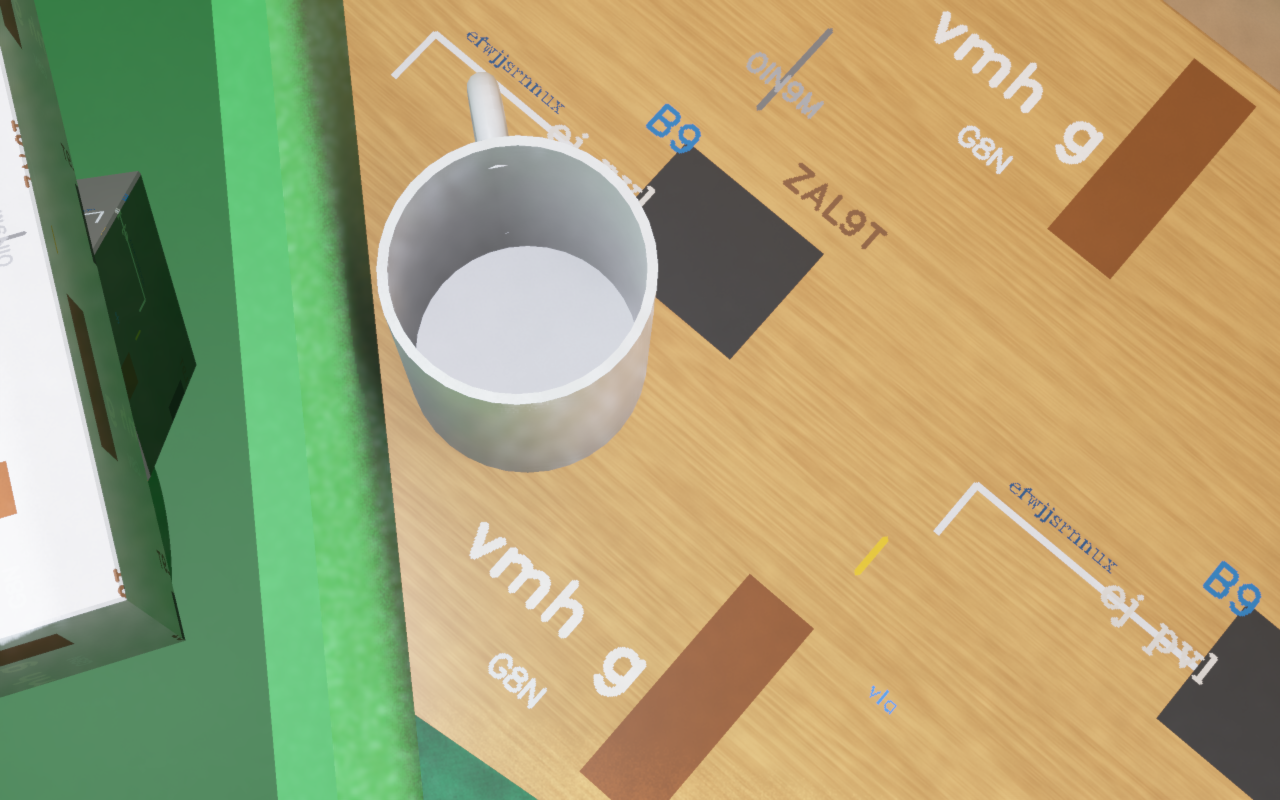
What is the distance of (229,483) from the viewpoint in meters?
0.627

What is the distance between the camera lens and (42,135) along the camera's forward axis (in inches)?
18.97

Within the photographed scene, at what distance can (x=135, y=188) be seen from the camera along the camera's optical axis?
55.4 cm

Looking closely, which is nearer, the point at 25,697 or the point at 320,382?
the point at 320,382

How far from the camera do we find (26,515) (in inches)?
16.82

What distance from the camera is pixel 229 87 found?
1.404 feet

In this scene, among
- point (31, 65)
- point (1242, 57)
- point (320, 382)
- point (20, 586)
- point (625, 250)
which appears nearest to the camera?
point (20, 586)

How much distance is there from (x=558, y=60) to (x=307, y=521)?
30.5 cm

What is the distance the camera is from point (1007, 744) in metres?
0.618

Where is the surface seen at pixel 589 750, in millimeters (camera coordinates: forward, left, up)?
(614, 16, -113)

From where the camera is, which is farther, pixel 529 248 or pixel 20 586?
pixel 529 248

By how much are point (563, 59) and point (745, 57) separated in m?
0.064

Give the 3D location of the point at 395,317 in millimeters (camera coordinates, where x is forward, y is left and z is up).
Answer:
(544, 70, 24)

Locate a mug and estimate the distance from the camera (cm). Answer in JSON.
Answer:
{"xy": [519, 295], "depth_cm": 64.5}

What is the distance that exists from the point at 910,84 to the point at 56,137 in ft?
1.003

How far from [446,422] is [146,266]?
0.104m

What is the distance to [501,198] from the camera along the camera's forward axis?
60.0 centimetres

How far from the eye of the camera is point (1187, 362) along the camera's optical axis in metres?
0.650
